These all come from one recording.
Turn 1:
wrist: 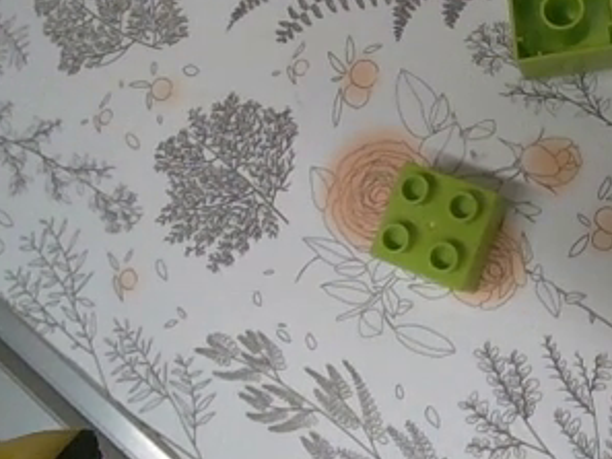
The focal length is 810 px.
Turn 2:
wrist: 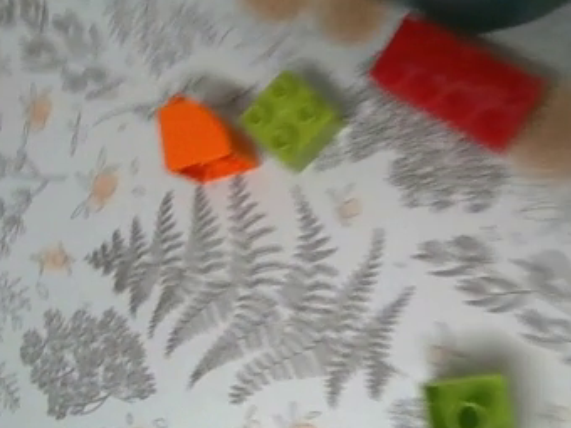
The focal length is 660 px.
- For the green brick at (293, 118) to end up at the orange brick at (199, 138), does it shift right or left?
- Left
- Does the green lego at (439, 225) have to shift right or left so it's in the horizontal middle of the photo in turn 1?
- Left
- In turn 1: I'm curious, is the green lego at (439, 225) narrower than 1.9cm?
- No
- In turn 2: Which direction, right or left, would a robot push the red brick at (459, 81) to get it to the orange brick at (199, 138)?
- Left
